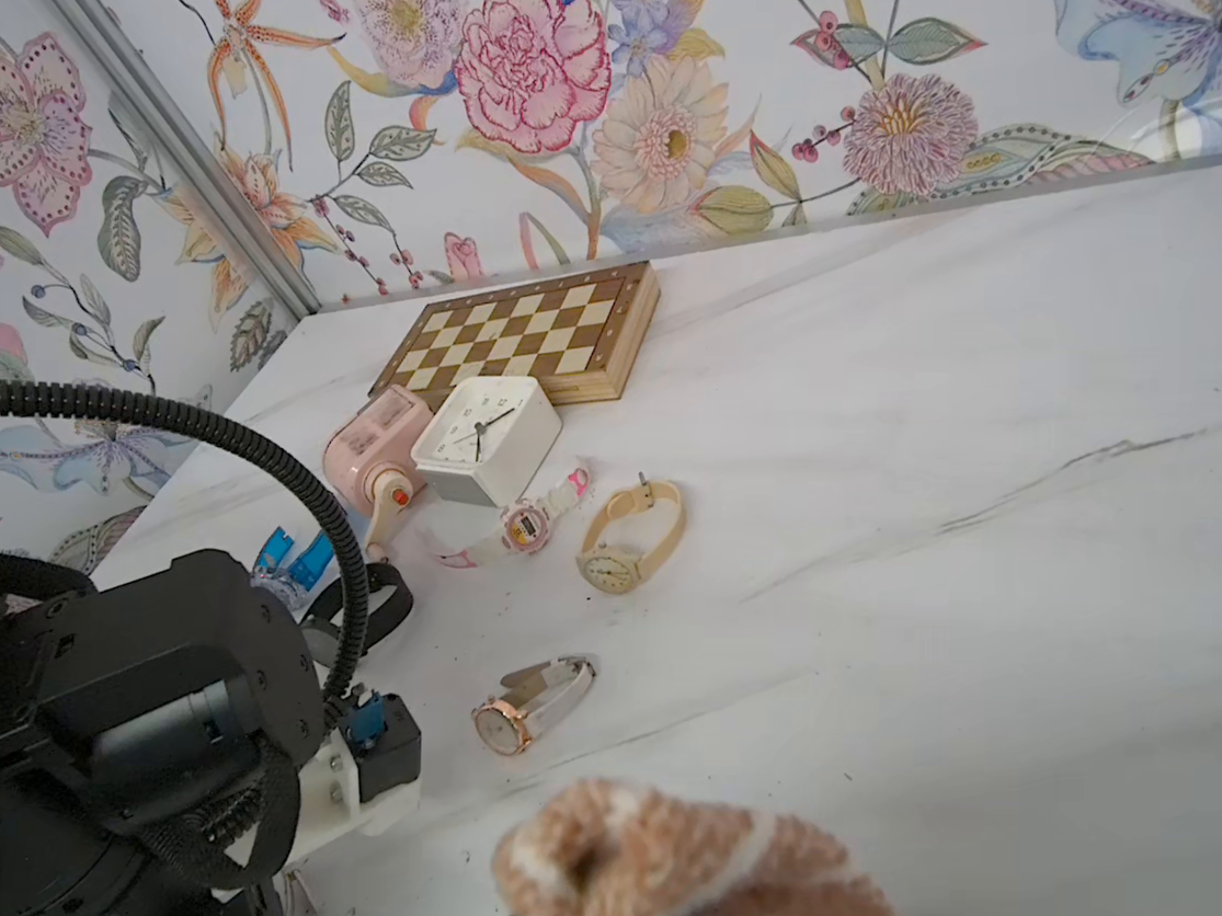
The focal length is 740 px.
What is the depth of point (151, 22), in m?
0.76
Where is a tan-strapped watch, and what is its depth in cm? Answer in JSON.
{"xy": [628, 538], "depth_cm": 44.7}
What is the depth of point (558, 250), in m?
0.75
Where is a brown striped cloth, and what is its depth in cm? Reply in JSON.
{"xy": [743, 912], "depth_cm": 8.2}
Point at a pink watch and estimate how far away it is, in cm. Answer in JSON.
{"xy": [524, 527], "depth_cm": 46.9}
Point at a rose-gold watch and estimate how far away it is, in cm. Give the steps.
Position in the image: (524, 707)
Opposite edges: (486, 745), (577, 655)
Span in pixels = √((577 − 486)² + (745 − 655)²) = 128 px
Real span ≈ 6.5 cm
Depth = focal length × real span / span in pixels = 740 × 6.5 / 128 = 37.6 cm
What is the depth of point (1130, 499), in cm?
33.0
